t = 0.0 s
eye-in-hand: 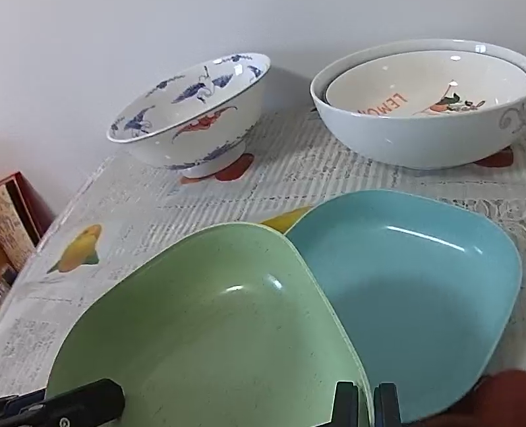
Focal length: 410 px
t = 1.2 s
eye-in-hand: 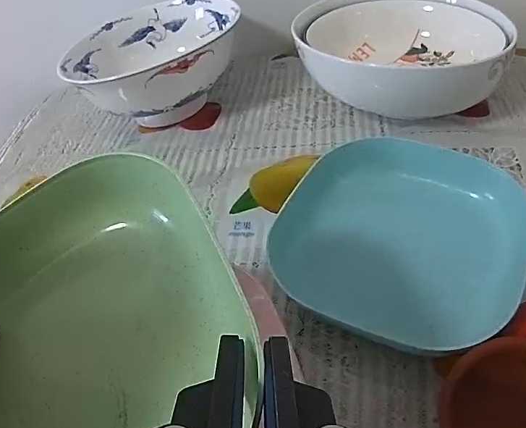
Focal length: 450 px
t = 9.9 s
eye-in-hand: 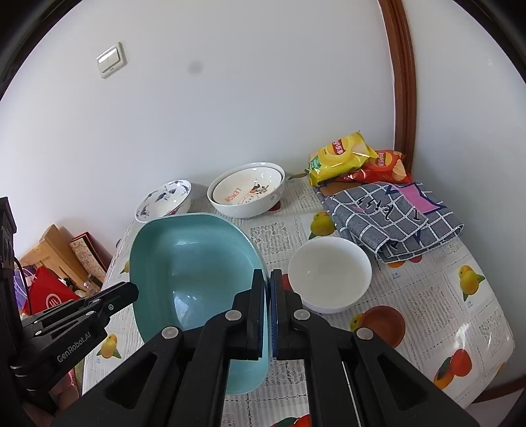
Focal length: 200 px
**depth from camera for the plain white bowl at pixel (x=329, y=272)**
31.5 cm.

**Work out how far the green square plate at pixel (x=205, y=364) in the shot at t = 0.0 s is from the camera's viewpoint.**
16.8 cm.

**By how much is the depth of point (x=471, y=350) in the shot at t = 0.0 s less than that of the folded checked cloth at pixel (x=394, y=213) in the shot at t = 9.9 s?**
18.7 cm.

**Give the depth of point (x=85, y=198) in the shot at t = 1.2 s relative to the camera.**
17.4 cm.

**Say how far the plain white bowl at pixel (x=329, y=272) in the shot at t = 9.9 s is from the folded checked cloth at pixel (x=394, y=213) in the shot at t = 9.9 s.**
19.3 cm.

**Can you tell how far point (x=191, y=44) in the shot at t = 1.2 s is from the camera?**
45.2 cm.

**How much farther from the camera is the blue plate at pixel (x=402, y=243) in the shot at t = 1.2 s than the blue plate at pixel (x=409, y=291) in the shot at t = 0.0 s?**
3.8 cm.

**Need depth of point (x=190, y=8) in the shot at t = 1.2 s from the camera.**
43.7 cm.

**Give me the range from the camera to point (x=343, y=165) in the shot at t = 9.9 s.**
44.7 cm.

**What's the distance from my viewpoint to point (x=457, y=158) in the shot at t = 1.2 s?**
26.4 cm.

